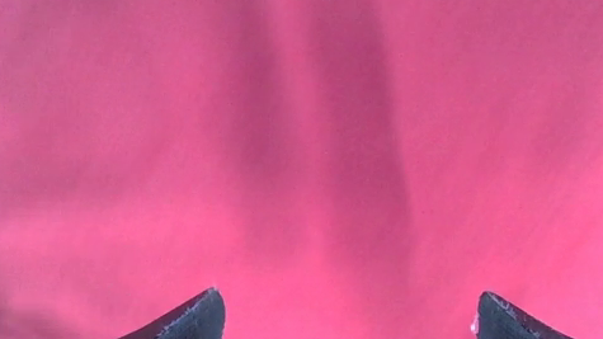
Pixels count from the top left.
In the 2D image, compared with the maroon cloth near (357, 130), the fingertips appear lower.
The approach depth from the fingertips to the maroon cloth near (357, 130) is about 0.070 m.
